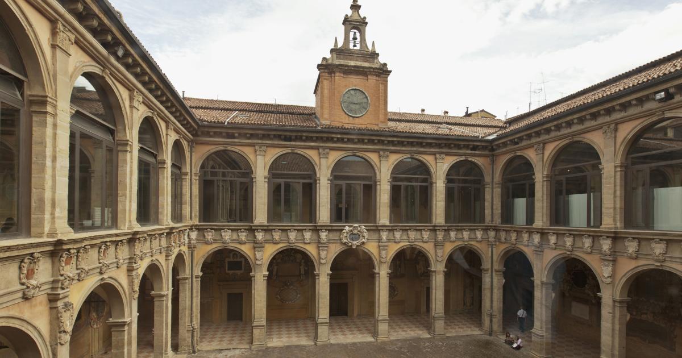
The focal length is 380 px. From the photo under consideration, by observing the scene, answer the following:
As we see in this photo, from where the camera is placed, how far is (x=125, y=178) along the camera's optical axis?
436 inches

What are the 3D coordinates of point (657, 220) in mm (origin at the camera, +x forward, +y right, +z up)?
(13406, 11098, -1443)

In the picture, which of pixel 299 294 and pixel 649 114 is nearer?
pixel 649 114

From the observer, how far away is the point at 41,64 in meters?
7.23

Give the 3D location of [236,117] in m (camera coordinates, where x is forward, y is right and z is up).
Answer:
(21.25, -5.82, 3.42)

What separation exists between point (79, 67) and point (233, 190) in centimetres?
1158

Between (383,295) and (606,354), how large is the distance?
991 centimetres

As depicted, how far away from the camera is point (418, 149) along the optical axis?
21.1 meters

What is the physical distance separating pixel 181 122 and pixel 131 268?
7467 millimetres

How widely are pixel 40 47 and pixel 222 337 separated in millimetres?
17503

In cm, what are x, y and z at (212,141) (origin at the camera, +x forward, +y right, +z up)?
(1925, -645, 190)

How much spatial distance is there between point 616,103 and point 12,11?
17.6 meters

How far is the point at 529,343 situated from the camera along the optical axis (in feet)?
64.5

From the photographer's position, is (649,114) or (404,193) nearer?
(649,114)

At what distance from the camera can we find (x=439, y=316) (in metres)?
21.3

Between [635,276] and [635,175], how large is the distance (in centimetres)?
375

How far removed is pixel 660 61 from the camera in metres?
15.7

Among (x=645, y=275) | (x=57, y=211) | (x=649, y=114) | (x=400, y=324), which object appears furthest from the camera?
(x=400, y=324)

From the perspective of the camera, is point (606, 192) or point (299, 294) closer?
point (606, 192)

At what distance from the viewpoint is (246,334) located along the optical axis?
21.2 m

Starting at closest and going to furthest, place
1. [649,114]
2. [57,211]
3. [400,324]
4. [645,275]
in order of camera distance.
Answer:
[57,211], [649,114], [645,275], [400,324]

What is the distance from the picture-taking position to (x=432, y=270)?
21.3 metres

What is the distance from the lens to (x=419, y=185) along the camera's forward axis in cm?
2153
